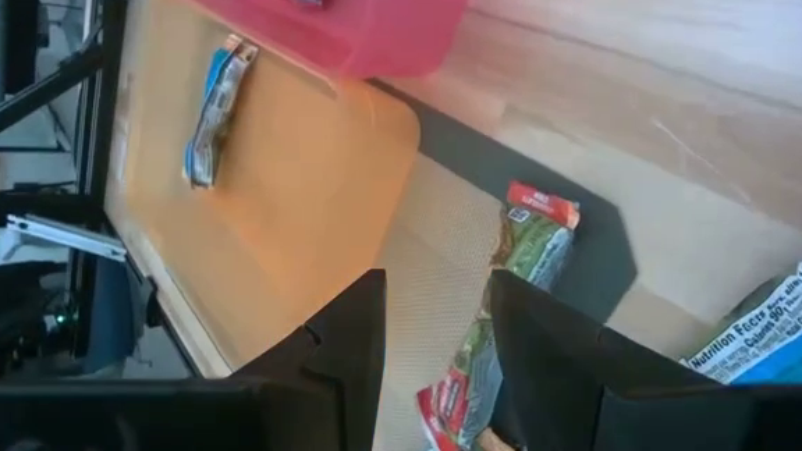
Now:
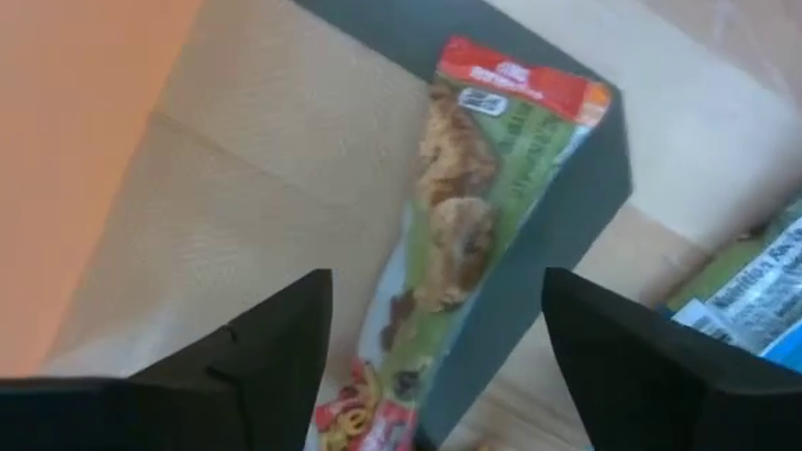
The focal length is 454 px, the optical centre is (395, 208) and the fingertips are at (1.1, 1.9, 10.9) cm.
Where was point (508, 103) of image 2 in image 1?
[529, 215]
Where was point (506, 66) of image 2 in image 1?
[537, 195]
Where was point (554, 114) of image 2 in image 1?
[552, 221]
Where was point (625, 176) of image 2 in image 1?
[629, 260]
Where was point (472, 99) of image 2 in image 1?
[514, 213]
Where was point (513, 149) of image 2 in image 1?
[521, 240]
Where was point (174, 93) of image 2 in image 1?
[401, 213]
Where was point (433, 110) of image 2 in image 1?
[499, 219]
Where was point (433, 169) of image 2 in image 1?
[491, 250]
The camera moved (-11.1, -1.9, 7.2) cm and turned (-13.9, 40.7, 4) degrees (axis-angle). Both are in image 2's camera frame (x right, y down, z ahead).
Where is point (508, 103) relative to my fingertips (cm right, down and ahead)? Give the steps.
In image 1: (529, 215)
Lens distortion: small
With the camera's turn undone = (529, 215) rotated by (13.9, -40.7, -4) degrees = (184, 98)
Parallax in x = 184 - 508 = -324 px
Pixels from centre = 184 - 395 = -211 px
Depth = (focal length · move right - pixels from centre · move ahead) / parallax = (454 · (-11.1) - (-211) · 7.2) / (-324) = (-5039.4 - (-1519.2)) / (-324) = -3520.2 / (-324) = 10.9 cm
Right of the camera = (x - centre x) · depth / focal length = (508 - 395) · 10.9 / 454 = 2.7 cm
Down from the camera = (y - centre y) · depth / focal length = (103 - 208) · 10.9 / 454 = -2.5 cm
From the fingertips = (right, down, depth) - fingertips = (2.7, -2.5, 10.9) - (1.1, 1.9, 10.9) = (1.6, -4.4, 0.0) cm
Would the fingertips close on that exact spot? no
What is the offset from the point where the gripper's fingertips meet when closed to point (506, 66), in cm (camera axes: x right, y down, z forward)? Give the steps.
In image 1: (537, 195)
Lens distortion: small
With the camera's turn undone = (537, 195) rotated by (13.9, -40.7, -4) degrees = (191, 75)
Parallax in x = 191 - 506 = -315 px
Pixels from centre = 191 - 395 = -204 px
Depth = (focal length · move right - pixels from centre · move ahead) / parallax = (454 · (-11.1) - (-204) · 7.2) / (-315) = (-5039.4 - (-1468.8)) / (-315) = -3570.6 / (-315) = 11.3 cm
Right of the camera = (x - centre x) · depth / focal length = (506 - 395) · 11.3 / 454 = 2.8 cm
Down from the camera = (y - centre y) · depth / focal length = (66 - 208) · 11.3 / 454 = -3.5 cm
From the fingertips = (right, down, depth) - fingertips = (2.8, -3.5, 11.3) - (1.1, 1.9, 10.9) = (1.7, -5.4, 0.4) cm
Would the fingertips close on that exact spot? no
